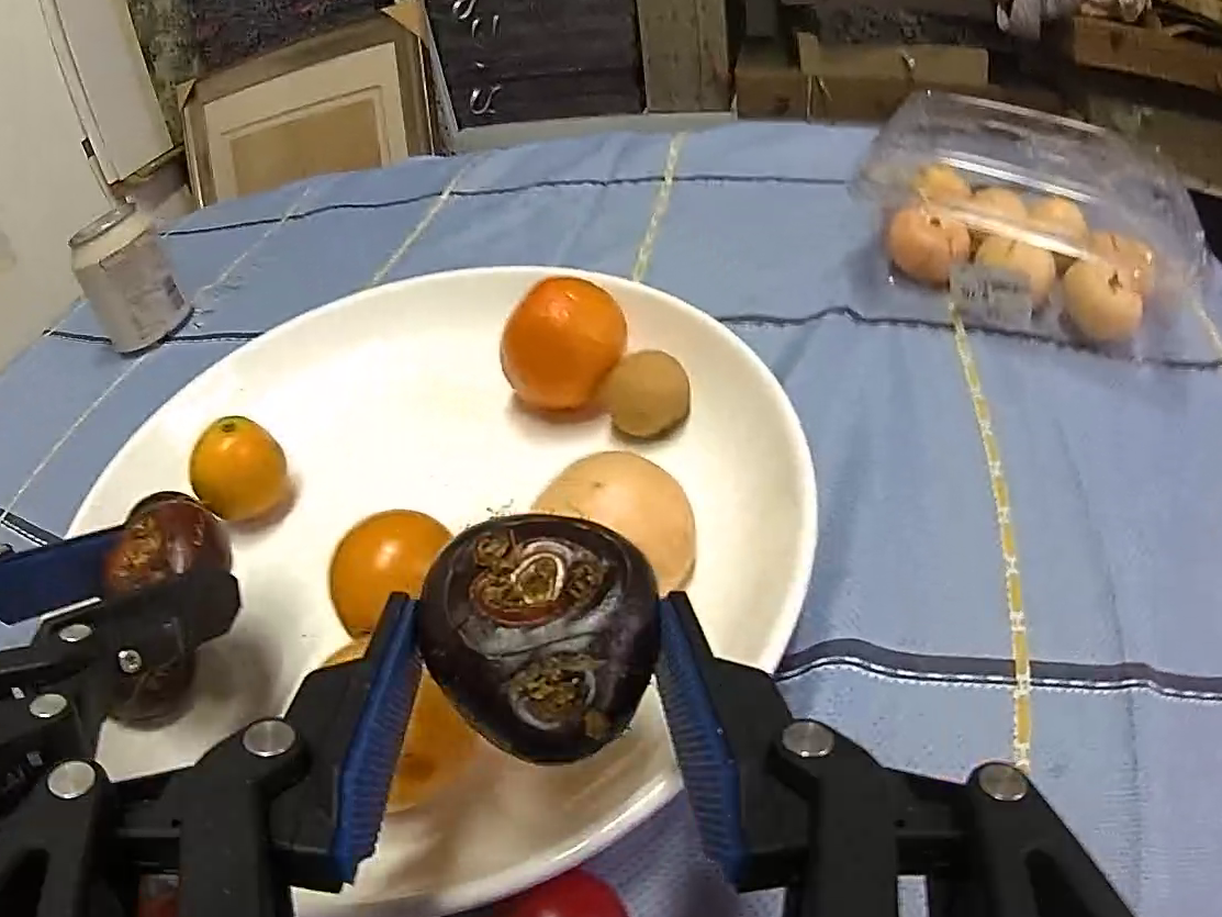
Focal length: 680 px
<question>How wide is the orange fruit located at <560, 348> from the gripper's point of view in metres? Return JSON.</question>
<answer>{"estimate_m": 0.039}</answer>
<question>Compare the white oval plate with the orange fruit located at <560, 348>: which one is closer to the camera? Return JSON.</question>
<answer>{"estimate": "orange fruit"}</answer>
